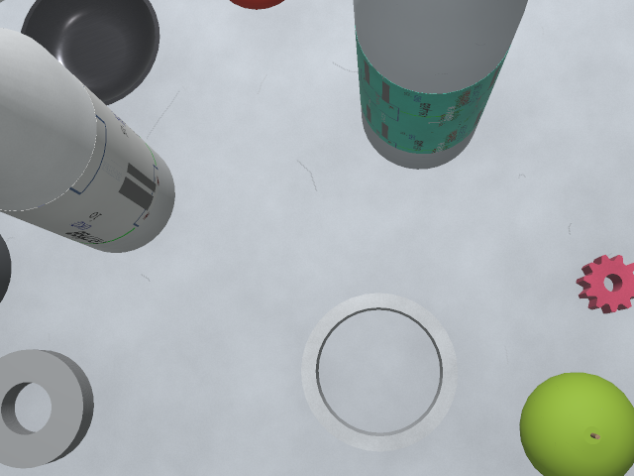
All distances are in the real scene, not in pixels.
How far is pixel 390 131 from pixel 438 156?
5.1 cm

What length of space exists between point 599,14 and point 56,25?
363 mm

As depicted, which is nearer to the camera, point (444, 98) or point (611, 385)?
point (444, 98)

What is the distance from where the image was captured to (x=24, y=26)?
1.761 feet

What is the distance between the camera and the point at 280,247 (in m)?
0.52

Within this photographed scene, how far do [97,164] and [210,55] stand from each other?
0.18 meters

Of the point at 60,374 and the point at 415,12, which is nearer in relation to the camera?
the point at 415,12

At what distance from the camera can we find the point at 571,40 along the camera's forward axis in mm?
529

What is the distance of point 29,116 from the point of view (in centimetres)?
33.3

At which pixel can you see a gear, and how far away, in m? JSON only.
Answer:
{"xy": [618, 279], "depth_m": 0.490}

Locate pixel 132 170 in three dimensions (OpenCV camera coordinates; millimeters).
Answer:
(-101, -37, 442)

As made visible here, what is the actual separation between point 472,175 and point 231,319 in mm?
181

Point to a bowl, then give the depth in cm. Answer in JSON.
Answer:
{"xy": [98, 41], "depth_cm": 55.0}

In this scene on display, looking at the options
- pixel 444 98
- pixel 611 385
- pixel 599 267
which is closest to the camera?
pixel 444 98

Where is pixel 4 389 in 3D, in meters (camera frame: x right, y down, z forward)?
(-0.194, 0.094, 0.504)

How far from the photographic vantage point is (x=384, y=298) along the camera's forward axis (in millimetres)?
489

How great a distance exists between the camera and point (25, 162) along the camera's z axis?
341 millimetres

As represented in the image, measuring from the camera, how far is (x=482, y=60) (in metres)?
0.35

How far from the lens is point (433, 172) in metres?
0.52
